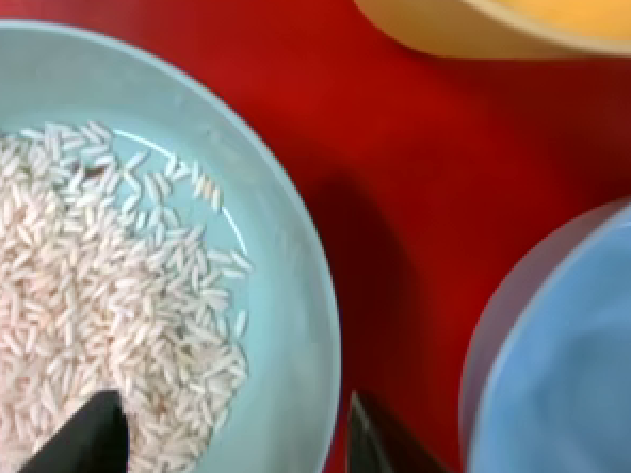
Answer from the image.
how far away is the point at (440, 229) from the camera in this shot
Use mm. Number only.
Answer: 170
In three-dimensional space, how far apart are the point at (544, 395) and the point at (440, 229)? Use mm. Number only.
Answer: 46
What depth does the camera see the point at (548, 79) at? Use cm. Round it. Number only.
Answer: 17
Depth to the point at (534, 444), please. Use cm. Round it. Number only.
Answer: 17
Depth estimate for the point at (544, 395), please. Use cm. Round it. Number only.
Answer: 17
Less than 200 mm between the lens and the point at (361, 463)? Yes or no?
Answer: Yes
